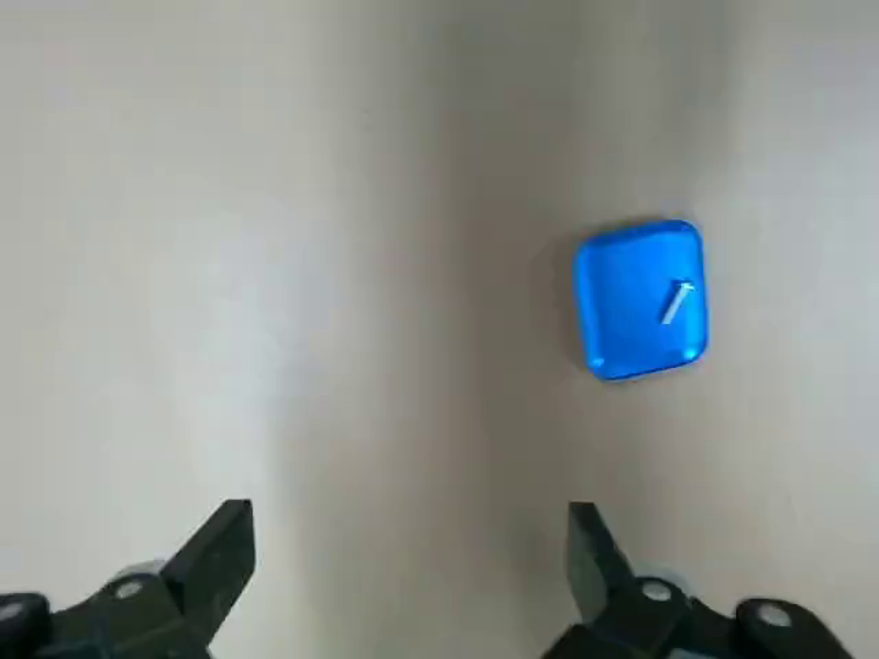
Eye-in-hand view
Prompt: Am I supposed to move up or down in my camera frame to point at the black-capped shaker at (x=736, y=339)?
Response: Not in frame.

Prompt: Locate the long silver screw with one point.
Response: (x=673, y=304)

